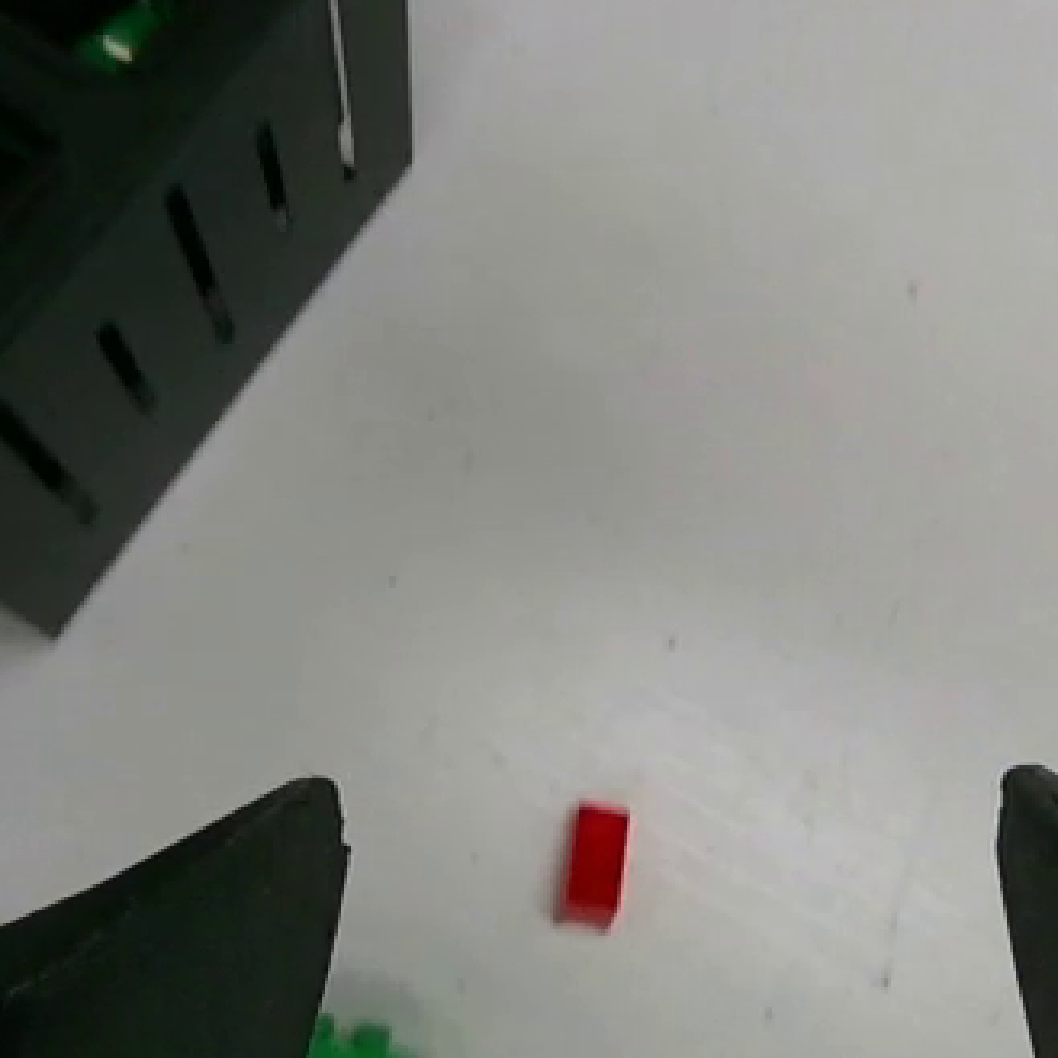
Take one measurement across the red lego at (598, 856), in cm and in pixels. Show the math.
Physical span ≈ 3.4 cm
Opposite edges: (584, 923), (610, 807)
Span in pixels = √((610 − 584)² + (923 − 807)²) = 119 px
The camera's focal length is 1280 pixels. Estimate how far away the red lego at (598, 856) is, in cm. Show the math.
Depth = focal length × physical span / span in pixels = 1280 × 3.4 / 119 = 36.6 cm
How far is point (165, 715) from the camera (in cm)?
36.4
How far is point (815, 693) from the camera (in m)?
0.405
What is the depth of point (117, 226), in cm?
26.5
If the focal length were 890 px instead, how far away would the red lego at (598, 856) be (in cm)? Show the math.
Depth = focal length × physical span / span in pixels = 890 × 3.4 / 119 = 25.4 cm
